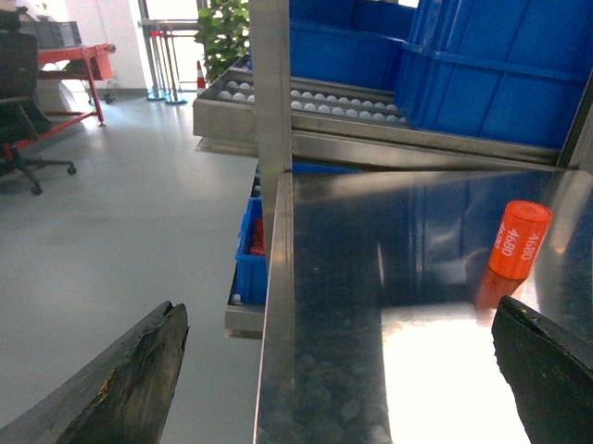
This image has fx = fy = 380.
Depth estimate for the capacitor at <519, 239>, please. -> It's 41.4 cm away.
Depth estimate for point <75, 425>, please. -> It's 6.0 cm away.
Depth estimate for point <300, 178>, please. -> It's 70.7 cm away.
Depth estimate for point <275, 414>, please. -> It's 29.1 cm away.
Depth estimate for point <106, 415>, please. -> It's 6.7 cm away.
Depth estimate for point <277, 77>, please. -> It's 64.1 cm away.
